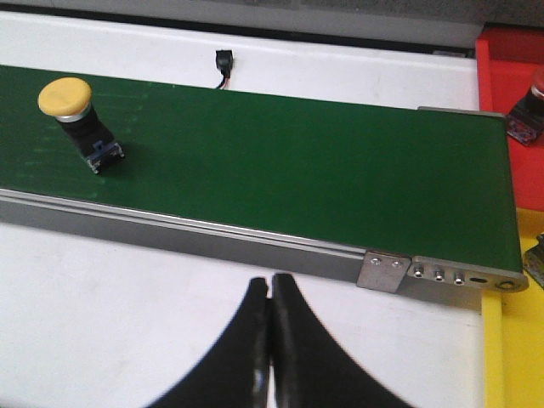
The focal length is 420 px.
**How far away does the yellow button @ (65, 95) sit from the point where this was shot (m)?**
0.305 m

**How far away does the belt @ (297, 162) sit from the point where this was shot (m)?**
0.358 m

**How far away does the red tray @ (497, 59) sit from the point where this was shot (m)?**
0.509 m

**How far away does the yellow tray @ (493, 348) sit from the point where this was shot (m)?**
0.308 m

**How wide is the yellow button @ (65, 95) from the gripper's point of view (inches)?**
1.4 in

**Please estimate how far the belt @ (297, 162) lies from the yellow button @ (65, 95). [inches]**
7.3 in

